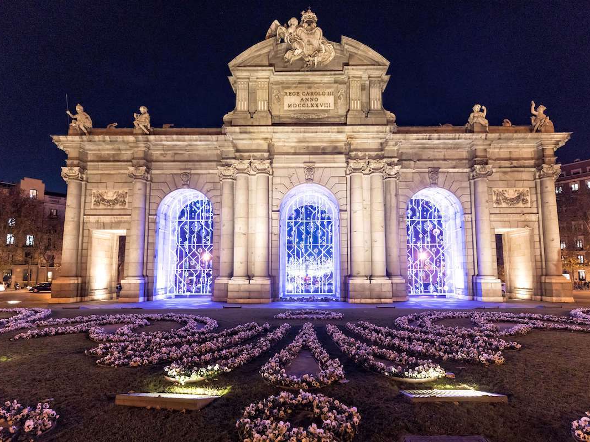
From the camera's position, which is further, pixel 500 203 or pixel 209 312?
pixel 500 203

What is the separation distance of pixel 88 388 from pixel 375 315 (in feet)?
36.4

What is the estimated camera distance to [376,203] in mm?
20647

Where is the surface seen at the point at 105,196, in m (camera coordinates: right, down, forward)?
(-12.25, -1.57, 23.06)

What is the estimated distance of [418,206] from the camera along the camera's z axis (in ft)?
81.4

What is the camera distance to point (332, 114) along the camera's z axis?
2158 centimetres

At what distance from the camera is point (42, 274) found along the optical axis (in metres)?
53.8

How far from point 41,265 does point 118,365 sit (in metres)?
55.9

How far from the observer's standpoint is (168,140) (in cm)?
2222

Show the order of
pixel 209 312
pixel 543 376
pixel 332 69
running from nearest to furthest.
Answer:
pixel 543 376 → pixel 209 312 → pixel 332 69

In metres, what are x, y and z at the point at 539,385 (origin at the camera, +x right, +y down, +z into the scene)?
(4.25, 2.87, 5.87)

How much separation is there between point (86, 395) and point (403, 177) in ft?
66.7

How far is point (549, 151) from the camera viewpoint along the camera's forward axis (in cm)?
2131

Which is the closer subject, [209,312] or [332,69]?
[209,312]

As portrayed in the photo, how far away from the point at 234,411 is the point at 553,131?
25293 mm

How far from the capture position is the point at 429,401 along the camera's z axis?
204 inches

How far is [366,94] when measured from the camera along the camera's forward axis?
21.4 m

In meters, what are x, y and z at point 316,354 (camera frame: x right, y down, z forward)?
(0.50, 3.03, 7.85)

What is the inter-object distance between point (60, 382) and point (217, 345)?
10.7ft

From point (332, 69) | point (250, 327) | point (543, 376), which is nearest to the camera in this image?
point (543, 376)

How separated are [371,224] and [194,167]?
11.9 metres

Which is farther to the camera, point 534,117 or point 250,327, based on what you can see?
point 534,117

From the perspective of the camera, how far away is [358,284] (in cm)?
1984
